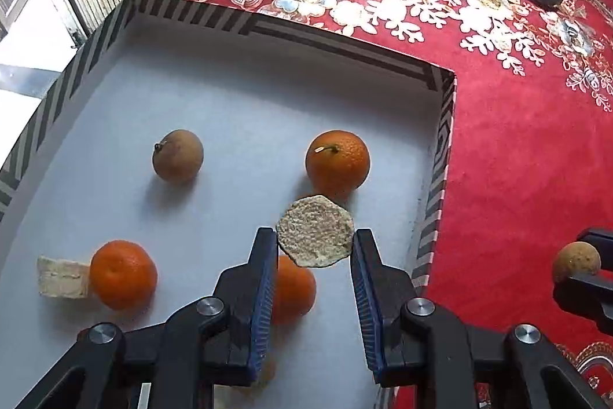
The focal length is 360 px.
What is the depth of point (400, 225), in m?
0.185
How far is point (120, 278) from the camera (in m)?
0.136
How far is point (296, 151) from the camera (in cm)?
20.0
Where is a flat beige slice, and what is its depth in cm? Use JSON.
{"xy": [315, 239], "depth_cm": 11.9}
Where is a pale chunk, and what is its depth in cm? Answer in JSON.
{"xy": [63, 277], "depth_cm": 13.2}
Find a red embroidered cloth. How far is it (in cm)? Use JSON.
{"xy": [518, 138], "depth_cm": 21.8}
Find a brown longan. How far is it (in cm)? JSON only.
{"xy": [177, 154], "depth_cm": 16.9}
